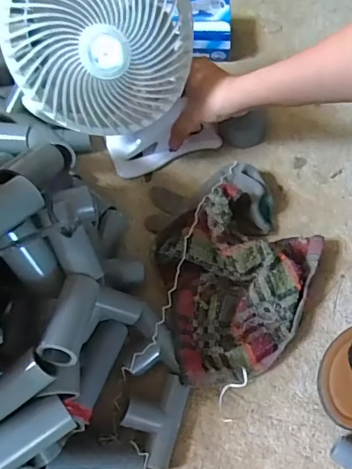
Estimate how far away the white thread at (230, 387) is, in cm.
46.3
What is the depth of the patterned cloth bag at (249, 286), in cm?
49.7
